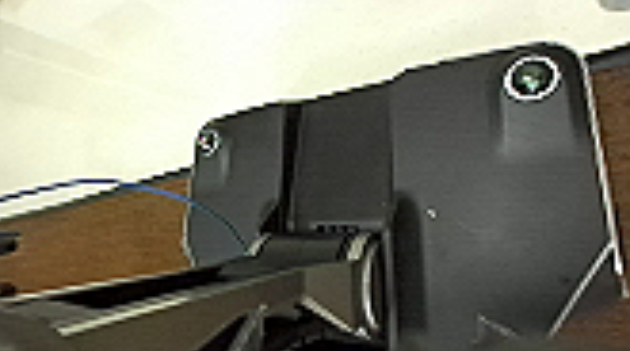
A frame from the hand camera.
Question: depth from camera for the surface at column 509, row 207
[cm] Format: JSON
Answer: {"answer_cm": 40.6}

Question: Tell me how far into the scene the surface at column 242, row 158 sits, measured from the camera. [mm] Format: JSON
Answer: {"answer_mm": 633}

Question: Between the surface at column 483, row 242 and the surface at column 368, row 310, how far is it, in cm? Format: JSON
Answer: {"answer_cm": 16.0}

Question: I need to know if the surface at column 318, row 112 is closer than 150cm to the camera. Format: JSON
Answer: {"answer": true}

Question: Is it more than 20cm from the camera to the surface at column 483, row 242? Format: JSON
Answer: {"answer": true}

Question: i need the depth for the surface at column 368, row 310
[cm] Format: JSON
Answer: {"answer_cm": 38.1}

